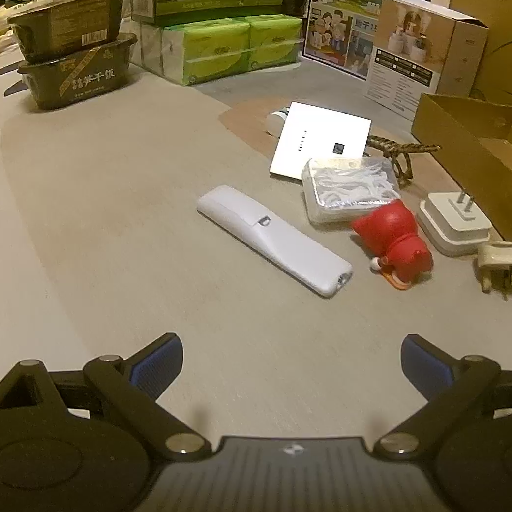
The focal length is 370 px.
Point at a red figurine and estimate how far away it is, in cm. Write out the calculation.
Pixel: (388, 231)
Edge pixels: (377, 209), (412, 283)
Span in pixels = √((412 − 377)² + (283 − 209)²) = 82 px
Real span ≈ 6.5 cm
Distance from the camera = focal length × real span / span in pixels = 370 × 6.5 / 82 = 29.3 cm
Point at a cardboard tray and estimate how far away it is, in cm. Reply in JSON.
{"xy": [511, 149], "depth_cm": 51.6}
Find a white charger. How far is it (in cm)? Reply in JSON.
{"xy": [456, 226], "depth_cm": 30.6}
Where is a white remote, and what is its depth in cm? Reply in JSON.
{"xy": [257, 226], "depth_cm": 29.5}
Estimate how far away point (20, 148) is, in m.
0.375
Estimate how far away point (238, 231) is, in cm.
29.7
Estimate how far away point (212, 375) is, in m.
0.214
